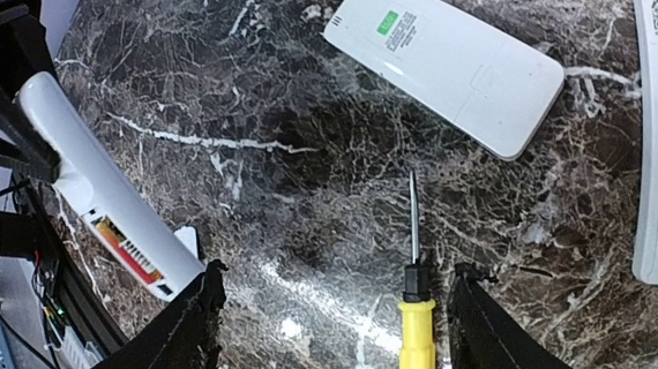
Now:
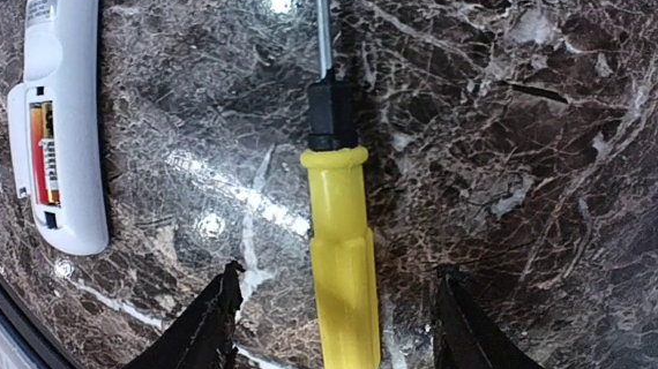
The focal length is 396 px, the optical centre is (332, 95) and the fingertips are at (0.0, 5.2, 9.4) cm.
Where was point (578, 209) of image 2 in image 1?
[557, 337]
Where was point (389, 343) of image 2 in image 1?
out of view
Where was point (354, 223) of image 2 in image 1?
[426, 341]
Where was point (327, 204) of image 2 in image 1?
[411, 331]
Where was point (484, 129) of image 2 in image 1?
[502, 291]
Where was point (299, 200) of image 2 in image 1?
[394, 325]
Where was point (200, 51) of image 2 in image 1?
[338, 235]
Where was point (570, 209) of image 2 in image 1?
[552, 336]
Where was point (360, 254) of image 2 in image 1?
[427, 358]
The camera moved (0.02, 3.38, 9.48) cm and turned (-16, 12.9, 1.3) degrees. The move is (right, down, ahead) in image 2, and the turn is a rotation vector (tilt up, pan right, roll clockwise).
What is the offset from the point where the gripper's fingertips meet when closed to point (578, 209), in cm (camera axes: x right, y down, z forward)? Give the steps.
Same point in image 1: (557, 337)
Lens distortion: too large to triangulate
Depth: about 9.8 cm
Right of the camera: about 7.3 cm
Down from the camera: about 3.4 cm
From the fingertips = (right, down, depth) - fingertips = (7.3, 3.4, 9.8) - (0.0, 5.2, 9.4) = (7.3, -1.8, 0.4) cm
Between the fingers? no
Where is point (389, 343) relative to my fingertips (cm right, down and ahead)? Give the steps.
Same point in image 1: out of view, so can't triangulate
Depth: about 11.4 cm
Right of the camera: about 1.9 cm
Down from the camera: about 8.3 cm
From the fingertips = (right, down, depth) - fingertips = (1.9, 8.3, 11.4) - (0.0, 5.2, 9.4) = (1.9, 3.1, 2.0) cm
Between the fingers? no
